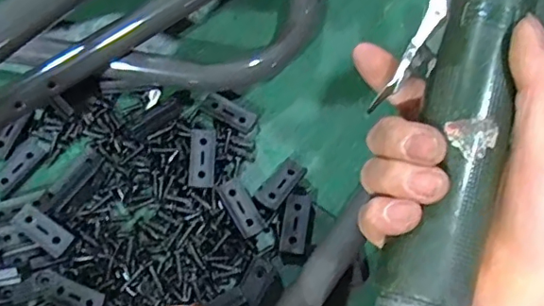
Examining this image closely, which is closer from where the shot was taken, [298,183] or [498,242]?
[498,242]

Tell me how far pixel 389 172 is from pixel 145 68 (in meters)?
0.174

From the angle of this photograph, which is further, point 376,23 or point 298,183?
point 376,23

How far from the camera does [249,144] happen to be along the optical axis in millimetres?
337

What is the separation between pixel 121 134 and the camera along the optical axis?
329 millimetres

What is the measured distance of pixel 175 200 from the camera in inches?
12.41

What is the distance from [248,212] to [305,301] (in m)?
0.062

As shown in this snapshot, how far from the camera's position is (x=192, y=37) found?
36.5 cm

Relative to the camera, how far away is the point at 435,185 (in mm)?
215

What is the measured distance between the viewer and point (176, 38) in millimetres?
363

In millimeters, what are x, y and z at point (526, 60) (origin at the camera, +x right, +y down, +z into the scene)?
(107, -39, 227)

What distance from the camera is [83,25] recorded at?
0.370 metres

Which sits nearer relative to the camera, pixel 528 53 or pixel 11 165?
pixel 528 53

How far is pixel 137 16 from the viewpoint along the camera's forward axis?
32.4cm

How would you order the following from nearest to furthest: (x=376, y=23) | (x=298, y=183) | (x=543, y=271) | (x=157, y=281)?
(x=543, y=271) < (x=157, y=281) < (x=298, y=183) < (x=376, y=23)

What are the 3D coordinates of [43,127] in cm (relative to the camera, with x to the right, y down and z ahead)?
(-14.0, -1.5, 33.3)

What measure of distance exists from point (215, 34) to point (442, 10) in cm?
16.4

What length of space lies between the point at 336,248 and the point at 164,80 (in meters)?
0.151

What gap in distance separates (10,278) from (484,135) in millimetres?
243

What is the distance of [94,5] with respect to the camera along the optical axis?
0.376 meters

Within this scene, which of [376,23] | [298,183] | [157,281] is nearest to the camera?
[157,281]

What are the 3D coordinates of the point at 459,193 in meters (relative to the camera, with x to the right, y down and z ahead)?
(0.077, 0.016, 0.221)

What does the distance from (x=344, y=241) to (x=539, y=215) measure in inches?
3.59
